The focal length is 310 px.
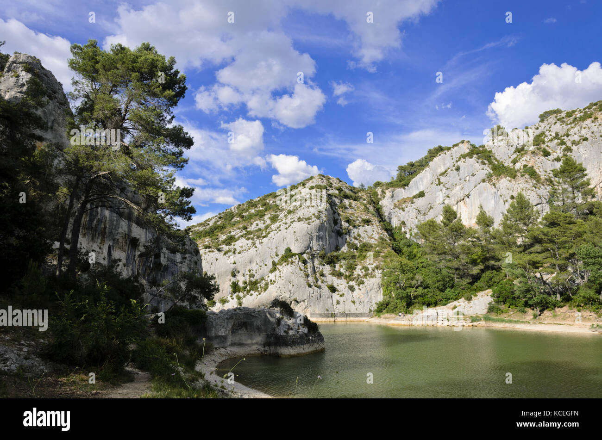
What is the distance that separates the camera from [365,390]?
16.4 meters

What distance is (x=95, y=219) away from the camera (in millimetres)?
23969

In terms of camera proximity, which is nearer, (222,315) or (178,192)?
(178,192)

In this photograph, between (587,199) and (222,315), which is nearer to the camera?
(222,315)

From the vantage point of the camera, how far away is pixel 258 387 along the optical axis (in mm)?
18125

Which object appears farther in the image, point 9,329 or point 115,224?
point 115,224

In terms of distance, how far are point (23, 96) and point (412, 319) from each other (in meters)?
59.6

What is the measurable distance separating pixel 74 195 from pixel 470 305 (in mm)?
55516

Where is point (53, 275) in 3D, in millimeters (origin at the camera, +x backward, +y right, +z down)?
(-16281, -13174, 2939)

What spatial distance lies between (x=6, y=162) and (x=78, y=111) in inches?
423

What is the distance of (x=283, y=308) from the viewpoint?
32.6m

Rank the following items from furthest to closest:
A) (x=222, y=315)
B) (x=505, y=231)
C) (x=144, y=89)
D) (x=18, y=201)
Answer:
(x=505, y=231)
(x=222, y=315)
(x=144, y=89)
(x=18, y=201)

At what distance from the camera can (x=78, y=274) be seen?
19562 millimetres

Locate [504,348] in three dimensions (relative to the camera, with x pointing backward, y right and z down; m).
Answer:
(-27.66, 18.39, 11.66)

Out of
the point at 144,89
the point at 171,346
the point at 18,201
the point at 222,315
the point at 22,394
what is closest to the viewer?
the point at 22,394

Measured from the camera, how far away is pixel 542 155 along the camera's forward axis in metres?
78.2

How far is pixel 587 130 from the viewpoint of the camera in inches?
2857

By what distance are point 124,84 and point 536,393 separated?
31.7 m

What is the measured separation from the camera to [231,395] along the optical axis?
1234 centimetres

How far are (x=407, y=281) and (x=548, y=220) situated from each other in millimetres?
26054

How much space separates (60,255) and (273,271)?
63.5 m

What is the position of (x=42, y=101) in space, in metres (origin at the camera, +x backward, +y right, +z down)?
(-21.00, -17.79, -8.15)

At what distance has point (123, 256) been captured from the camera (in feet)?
85.5
